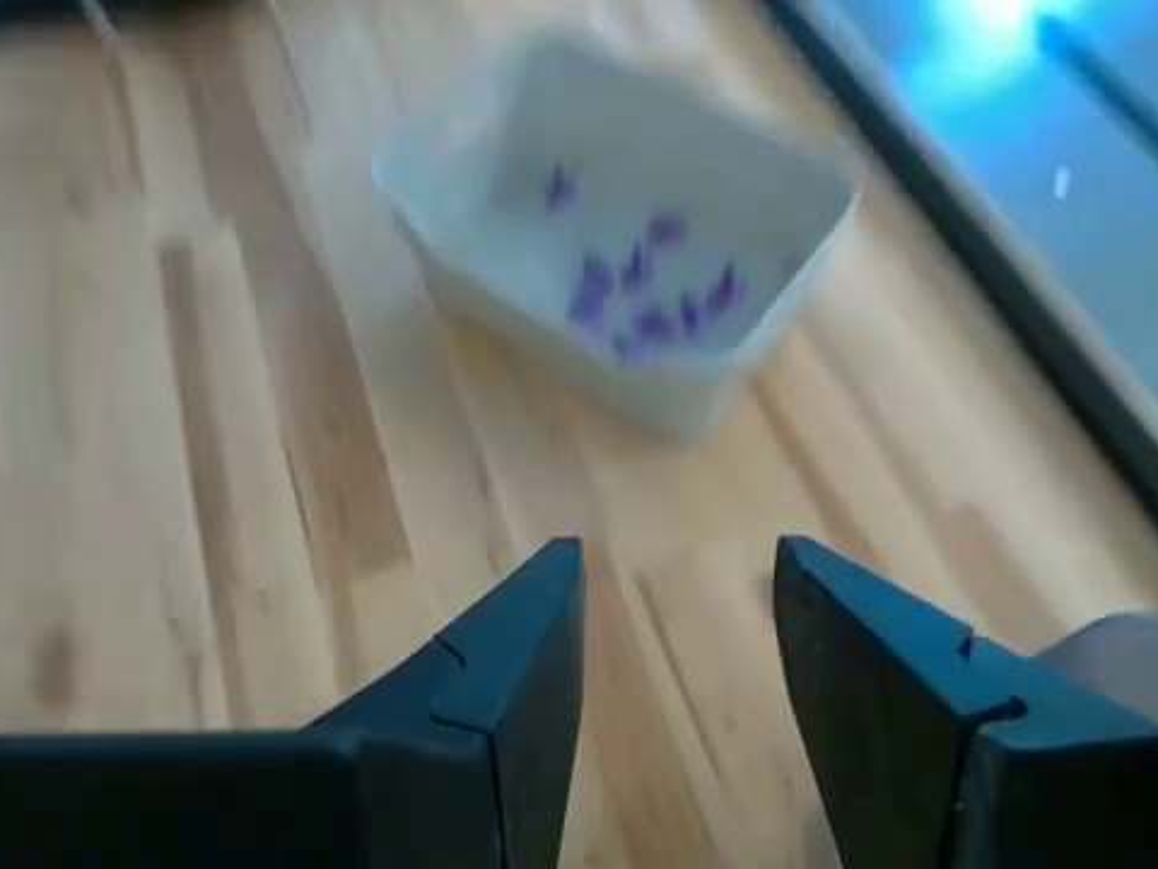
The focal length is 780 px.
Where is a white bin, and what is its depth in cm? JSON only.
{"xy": [616, 230], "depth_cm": 43.2}
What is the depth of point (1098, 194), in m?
1.662
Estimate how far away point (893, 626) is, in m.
0.077
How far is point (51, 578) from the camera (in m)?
0.342
